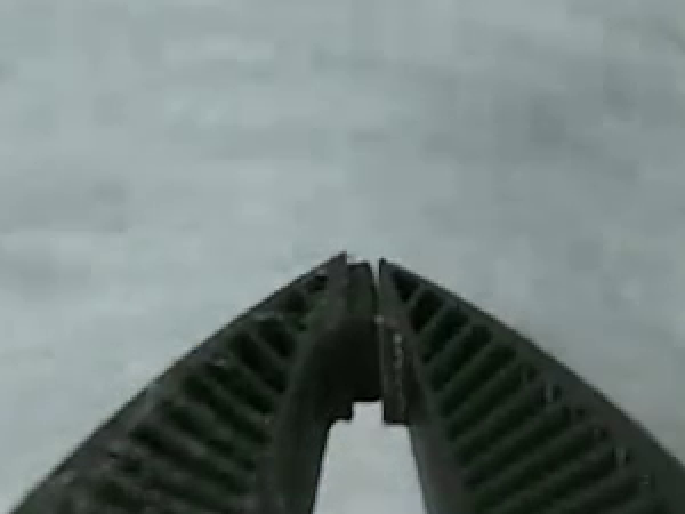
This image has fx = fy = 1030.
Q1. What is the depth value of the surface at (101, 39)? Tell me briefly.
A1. Along the camera's viewing axis, the surface at (101, 39) is 0.163 metres out.

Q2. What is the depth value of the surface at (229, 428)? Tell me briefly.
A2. Along the camera's viewing axis, the surface at (229, 428) is 0.104 metres out.

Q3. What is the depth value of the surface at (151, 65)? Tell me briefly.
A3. Along the camera's viewing axis, the surface at (151, 65) is 0.163 metres out.

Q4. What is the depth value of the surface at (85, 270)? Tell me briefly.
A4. Along the camera's viewing axis, the surface at (85, 270) is 0.165 metres out.

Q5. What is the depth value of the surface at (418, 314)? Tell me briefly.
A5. Along the camera's viewing axis, the surface at (418, 314) is 0.124 metres out.

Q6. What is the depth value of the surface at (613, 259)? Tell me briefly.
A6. Along the camera's viewing axis, the surface at (613, 259) is 0.167 metres out.

